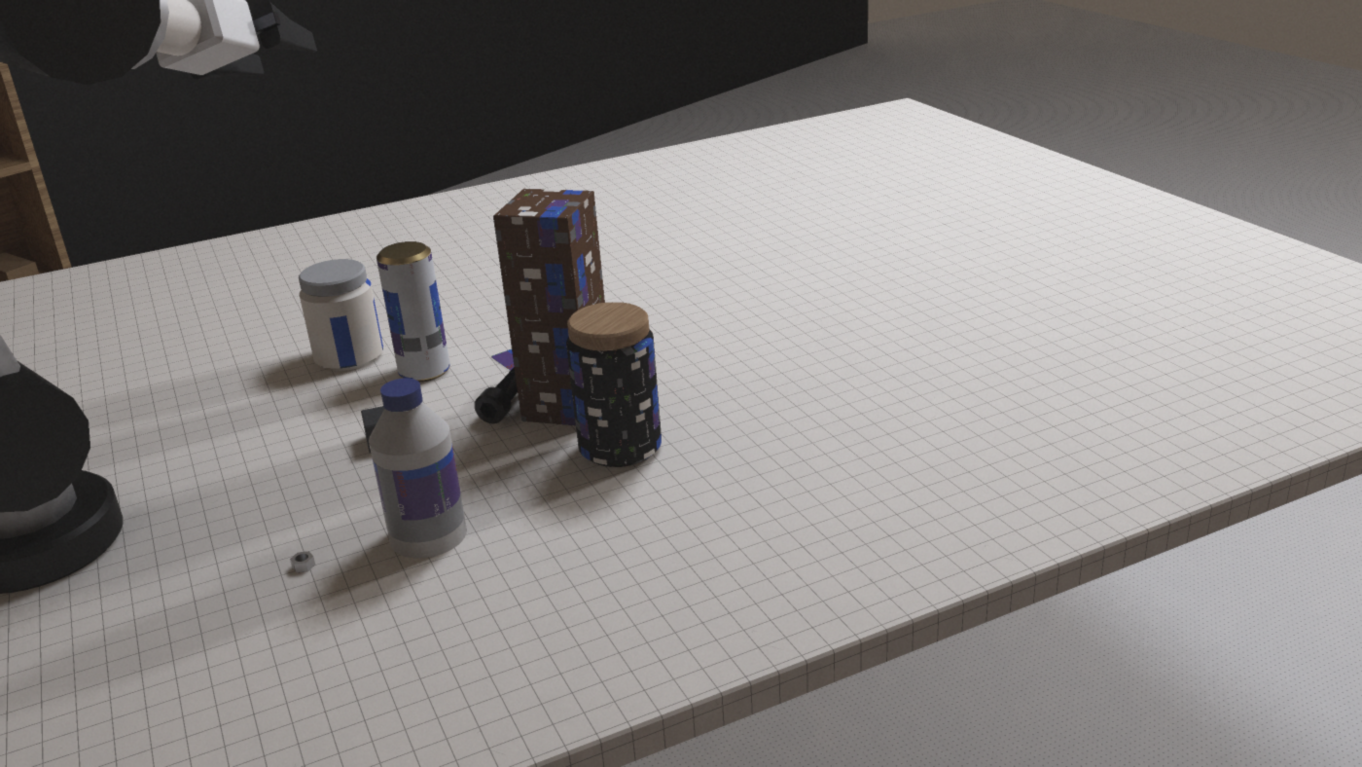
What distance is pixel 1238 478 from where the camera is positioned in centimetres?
100.3

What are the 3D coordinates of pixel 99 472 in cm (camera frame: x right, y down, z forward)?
(-53.0, 8.1, 112.5)

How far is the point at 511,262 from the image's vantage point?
1.082 meters

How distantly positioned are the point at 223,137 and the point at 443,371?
2.884m

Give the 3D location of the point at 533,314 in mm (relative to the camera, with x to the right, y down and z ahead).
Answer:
(-132, -61, 1101)

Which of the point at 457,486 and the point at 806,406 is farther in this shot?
the point at 806,406

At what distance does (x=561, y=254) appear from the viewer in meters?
1.065

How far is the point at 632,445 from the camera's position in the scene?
106.3cm

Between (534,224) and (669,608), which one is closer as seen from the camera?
(669,608)

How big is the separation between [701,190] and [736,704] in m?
1.005

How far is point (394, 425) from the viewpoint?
934 millimetres

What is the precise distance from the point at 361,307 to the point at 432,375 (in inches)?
4.06

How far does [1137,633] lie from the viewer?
210.4cm

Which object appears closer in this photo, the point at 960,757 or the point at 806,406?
the point at 806,406

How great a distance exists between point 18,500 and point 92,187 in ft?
9.597

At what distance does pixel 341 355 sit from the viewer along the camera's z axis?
4.148 ft

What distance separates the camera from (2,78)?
2.332 m
